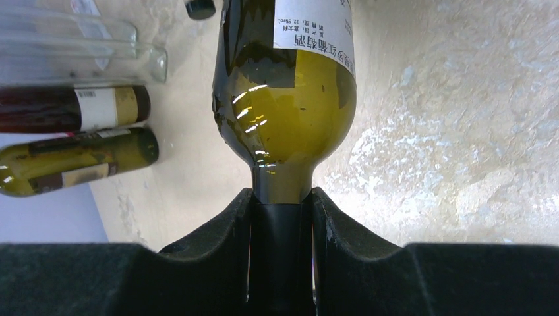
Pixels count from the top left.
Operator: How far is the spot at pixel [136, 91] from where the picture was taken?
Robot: ~46.2 cm
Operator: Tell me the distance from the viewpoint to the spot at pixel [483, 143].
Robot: ~20.9 cm
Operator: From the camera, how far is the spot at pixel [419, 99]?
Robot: ~22.8 cm
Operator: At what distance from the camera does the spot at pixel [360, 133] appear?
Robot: ~26.6 cm
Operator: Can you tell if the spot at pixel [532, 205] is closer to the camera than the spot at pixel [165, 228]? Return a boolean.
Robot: true
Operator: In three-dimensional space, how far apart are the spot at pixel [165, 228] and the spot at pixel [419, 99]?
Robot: ~50.9 cm
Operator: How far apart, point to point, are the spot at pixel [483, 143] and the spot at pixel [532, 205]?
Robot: ~5.3 cm
